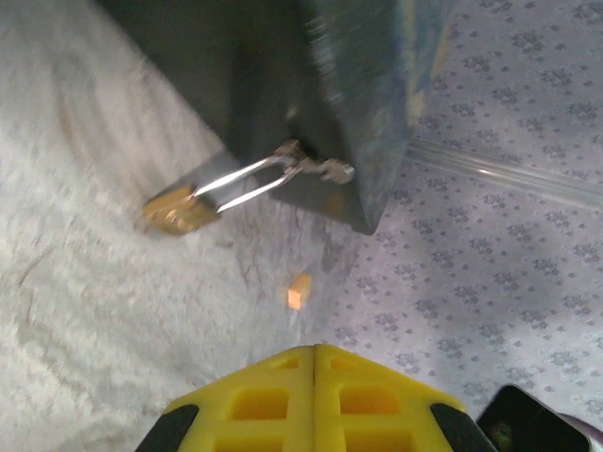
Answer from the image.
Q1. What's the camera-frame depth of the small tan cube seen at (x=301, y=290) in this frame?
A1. Its depth is about 40.8cm.

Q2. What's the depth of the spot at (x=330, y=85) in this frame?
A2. Its depth is about 11.3cm.

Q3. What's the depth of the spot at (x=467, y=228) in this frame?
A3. Its depth is about 78.0cm.

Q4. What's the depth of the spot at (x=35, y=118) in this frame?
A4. Its depth is about 11.8cm.

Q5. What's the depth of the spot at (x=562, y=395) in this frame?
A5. Its depth is about 61.4cm.

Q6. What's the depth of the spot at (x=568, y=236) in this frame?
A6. Its depth is about 74.1cm.

